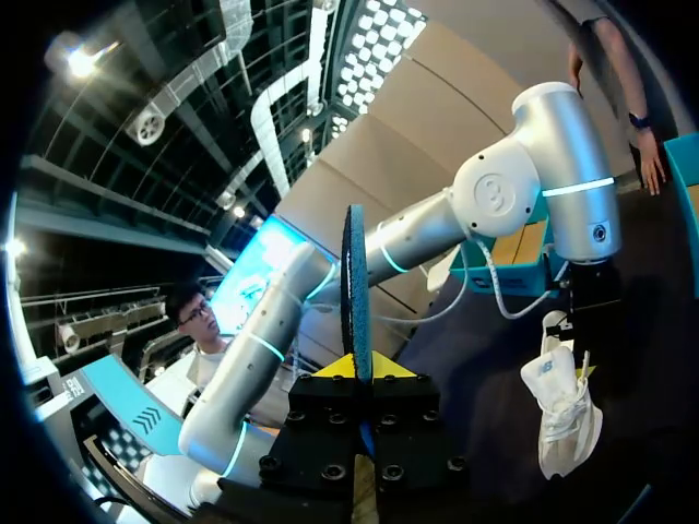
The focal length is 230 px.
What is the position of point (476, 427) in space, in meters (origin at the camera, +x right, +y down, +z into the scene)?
(0.269, 0.384, 0.409)

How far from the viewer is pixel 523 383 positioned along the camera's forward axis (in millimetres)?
384

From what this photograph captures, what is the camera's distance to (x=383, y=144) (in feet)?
6.781

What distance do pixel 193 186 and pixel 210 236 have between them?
5.525ft

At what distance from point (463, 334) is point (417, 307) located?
1.572m

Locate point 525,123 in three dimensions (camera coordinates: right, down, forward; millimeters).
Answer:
(166, -150, 159)

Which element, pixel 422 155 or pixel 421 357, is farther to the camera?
pixel 422 155

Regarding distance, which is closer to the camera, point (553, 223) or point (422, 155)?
point (553, 223)

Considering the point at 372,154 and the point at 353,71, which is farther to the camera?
the point at 353,71

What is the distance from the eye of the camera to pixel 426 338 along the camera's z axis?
86.0cm

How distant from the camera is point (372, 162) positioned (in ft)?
6.737

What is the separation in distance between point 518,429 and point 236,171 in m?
6.001

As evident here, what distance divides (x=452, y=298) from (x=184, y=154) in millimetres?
5012

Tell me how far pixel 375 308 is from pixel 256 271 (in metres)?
1.125

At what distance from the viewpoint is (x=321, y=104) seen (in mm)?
4930

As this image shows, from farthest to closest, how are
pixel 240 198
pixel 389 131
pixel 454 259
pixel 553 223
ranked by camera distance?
pixel 240 198
pixel 389 131
pixel 454 259
pixel 553 223

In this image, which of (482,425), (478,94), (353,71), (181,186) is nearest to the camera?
(482,425)

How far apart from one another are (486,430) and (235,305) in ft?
5.822

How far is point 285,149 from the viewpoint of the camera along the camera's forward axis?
518.0 cm

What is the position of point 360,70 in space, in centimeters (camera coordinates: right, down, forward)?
(-10.0, -449.5, 379.0)

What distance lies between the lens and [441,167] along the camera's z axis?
2.206 metres

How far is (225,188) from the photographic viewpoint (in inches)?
179.32

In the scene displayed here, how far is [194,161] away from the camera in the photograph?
345.3 centimetres
